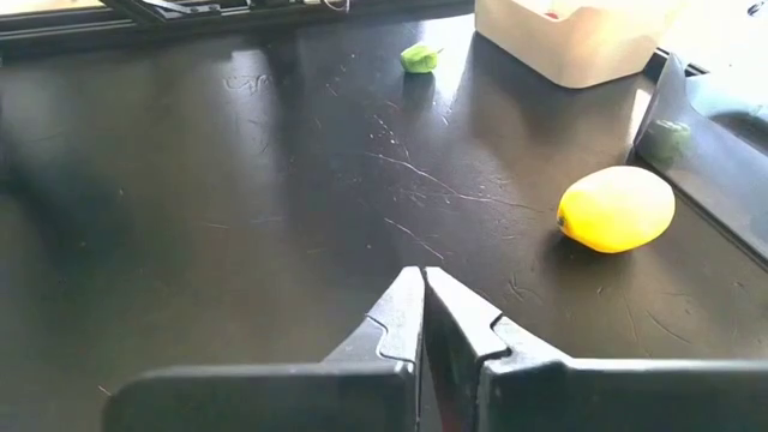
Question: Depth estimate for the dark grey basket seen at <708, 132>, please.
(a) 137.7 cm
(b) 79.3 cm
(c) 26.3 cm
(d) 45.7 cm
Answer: c

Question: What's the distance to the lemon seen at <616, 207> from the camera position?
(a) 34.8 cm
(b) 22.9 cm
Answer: b

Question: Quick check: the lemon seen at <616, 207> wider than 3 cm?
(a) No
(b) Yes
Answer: b

